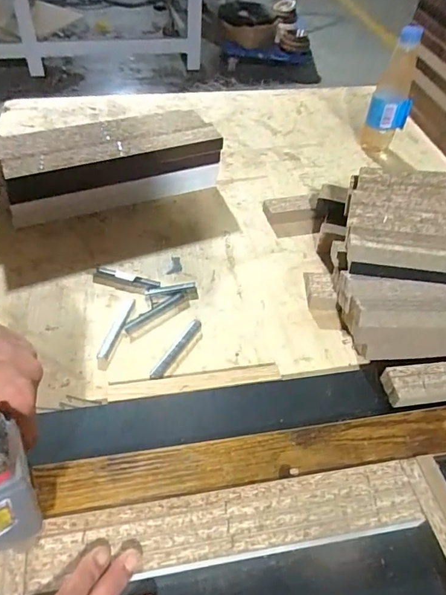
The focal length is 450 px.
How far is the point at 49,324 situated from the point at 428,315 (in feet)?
1.399

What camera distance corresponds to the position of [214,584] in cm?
34.4

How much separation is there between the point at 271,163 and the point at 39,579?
709 millimetres

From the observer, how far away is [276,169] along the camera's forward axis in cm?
81.1

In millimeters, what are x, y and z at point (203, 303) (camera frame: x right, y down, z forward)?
(-24, 8, 567)

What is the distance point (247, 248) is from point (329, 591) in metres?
0.426

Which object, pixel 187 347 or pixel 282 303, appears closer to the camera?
pixel 187 347

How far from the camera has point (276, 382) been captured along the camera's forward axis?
1.578 feet

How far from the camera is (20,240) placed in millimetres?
620

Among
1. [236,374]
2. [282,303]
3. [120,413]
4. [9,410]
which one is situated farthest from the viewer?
[282,303]

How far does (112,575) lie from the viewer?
31.4 cm

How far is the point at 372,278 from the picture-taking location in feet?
1.704

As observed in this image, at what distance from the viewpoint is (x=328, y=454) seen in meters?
0.409

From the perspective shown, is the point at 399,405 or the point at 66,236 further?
the point at 66,236

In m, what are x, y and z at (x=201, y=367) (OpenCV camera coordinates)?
(-0.024, 0.077, 0.497)

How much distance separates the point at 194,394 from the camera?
0.467 m

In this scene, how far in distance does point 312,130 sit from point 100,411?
72.4 cm

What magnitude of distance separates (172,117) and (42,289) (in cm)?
35.5

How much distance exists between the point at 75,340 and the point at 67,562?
24.2 cm

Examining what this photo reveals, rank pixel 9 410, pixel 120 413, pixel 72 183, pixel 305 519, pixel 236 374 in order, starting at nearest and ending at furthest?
pixel 9 410
pixel 305 519
pixel 120 413
pixel 236 374
pixel 72 183

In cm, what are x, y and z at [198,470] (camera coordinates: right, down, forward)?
(-2.2, 15.1, 38.9)

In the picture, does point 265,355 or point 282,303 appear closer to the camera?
point 265,355

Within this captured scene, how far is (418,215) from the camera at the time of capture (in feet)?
1.649
